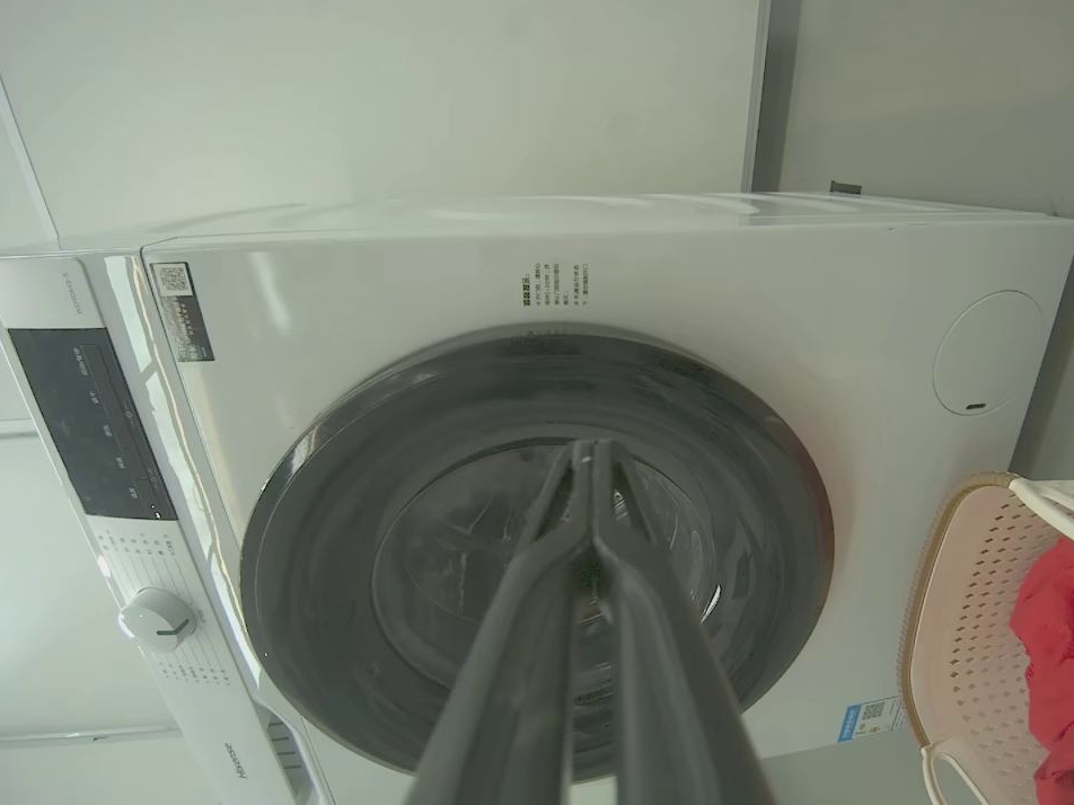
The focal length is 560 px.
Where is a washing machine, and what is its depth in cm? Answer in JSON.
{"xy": [315, 374], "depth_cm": 39.0}
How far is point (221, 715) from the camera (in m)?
0.544
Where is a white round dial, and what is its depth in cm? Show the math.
Position in the image: (159, 620)
Endpoints: (132, 597), (181, 641)
Size in the image = sqrt((181 - 132)^2 + (641 - 597)^2) = 66 px
Real size: about 5.8 cm
Distance = focal length * real size / size in the image = 560 * 5.8 / 66 = 49.2 cm
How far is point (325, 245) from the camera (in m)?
0.362
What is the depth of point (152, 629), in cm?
49.7
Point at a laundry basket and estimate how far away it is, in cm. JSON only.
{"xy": [982, 730], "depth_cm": 49.9}
